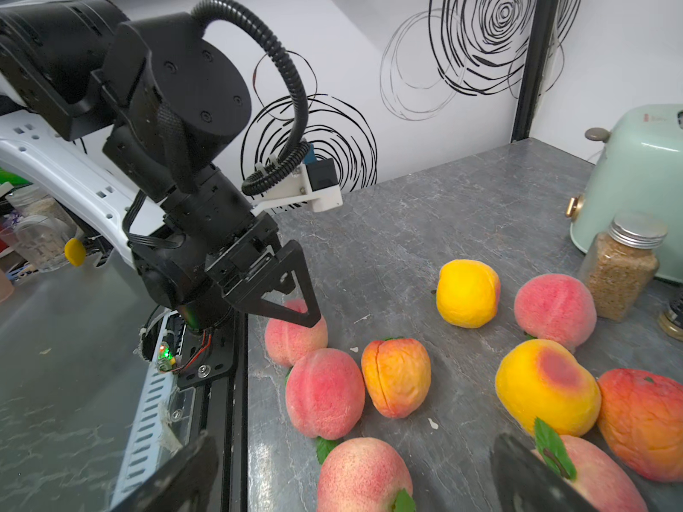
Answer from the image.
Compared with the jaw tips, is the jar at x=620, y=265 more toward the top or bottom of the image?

Top.

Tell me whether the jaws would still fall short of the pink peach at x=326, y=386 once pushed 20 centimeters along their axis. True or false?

False.

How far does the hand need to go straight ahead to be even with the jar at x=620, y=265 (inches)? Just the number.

7.7

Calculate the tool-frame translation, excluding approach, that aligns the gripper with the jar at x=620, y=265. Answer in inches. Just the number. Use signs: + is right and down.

[10.7, 2.0]

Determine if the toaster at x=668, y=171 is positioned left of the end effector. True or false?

False.

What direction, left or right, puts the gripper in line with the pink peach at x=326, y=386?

left

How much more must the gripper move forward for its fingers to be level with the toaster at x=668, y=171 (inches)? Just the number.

9.6

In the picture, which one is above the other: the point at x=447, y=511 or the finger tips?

The finger tips.

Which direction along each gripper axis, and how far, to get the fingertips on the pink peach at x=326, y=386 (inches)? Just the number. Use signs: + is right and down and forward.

[-1.0, 4.9, 4.6]

